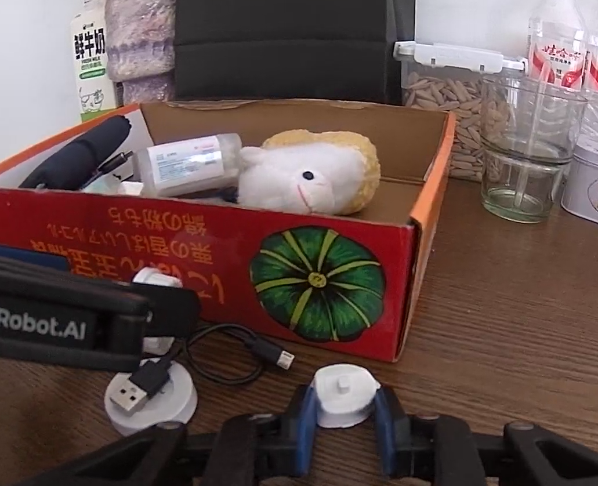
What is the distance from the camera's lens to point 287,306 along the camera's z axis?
0.633ft

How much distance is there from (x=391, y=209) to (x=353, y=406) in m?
0.213

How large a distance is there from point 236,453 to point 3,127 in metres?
1.191

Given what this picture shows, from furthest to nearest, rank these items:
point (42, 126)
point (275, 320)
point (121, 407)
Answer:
point (42, 126)
point (275, 320)
point (121, 407)

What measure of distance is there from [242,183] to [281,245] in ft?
0.314

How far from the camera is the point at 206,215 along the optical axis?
181mm

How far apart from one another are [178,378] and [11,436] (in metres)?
0.092

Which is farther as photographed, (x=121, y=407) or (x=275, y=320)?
(x=275, y=320)

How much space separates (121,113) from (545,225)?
42.1 cm

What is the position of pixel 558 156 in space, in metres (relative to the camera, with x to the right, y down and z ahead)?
(0.189, -0.070, 0.275)

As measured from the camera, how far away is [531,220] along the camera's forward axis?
310 millimetres

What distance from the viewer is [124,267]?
0.728 feet

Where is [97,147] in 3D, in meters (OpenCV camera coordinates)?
(-0.158, -0.078, 0.307)

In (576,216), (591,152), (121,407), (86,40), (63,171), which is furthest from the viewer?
(86,40)

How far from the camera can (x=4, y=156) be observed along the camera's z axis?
964 millimetres

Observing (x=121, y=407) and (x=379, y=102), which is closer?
(x=121, y=407)

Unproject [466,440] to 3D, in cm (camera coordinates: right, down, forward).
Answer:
(3.4, 4.0, 7.7)

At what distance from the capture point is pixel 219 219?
0.590 feet

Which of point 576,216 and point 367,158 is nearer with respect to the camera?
point 367,158

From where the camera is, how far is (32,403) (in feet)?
0.566

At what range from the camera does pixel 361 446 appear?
14.6cm

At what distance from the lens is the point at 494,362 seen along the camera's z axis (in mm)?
185

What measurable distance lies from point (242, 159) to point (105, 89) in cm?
43.7
